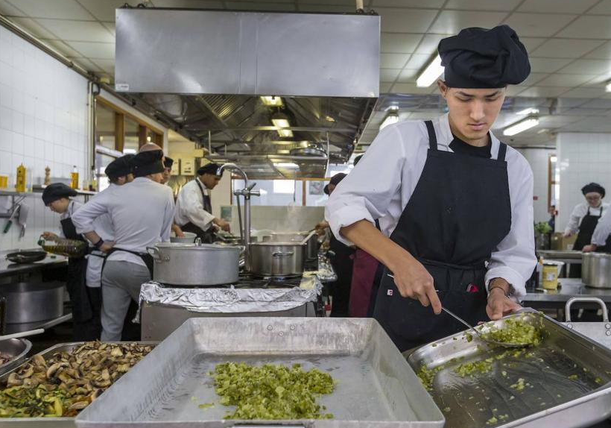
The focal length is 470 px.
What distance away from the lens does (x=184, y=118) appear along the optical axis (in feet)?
12.7

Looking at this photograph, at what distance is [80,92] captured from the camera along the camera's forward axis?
19.3ft

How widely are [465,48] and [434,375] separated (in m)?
0.89

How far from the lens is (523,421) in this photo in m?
0.69

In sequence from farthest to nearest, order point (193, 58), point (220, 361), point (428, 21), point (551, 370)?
point (428, 21) > point (193, 58) > point (220, 361) > point (551, 370)

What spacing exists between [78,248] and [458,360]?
12.2 ft

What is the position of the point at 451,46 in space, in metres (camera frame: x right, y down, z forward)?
(0.43, -0.49, 1.37)

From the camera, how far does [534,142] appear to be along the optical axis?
11.5 metres

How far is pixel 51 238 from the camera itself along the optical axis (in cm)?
414

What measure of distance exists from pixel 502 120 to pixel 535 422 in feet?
30.2

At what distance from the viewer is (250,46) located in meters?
3.26

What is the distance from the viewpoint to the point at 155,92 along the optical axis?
317 centimetres

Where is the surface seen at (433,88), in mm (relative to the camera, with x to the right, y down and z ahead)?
(1871, -1836, 6873)

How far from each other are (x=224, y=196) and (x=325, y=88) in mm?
5754

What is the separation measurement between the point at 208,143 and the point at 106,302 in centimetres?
173

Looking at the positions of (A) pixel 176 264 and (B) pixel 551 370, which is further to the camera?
(A) pixel 176 264

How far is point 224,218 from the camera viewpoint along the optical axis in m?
8.10

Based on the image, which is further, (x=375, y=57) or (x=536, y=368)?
(x=375, y=57)

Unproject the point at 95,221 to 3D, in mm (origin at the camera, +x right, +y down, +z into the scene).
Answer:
(-1618, 56, 3626)

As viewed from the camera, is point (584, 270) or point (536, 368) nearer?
point (536, 368)

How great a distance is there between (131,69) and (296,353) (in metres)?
2.60

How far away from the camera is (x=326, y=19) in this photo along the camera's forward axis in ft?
10.6

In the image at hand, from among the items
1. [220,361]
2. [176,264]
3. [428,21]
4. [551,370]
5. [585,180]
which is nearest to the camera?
[551,370]
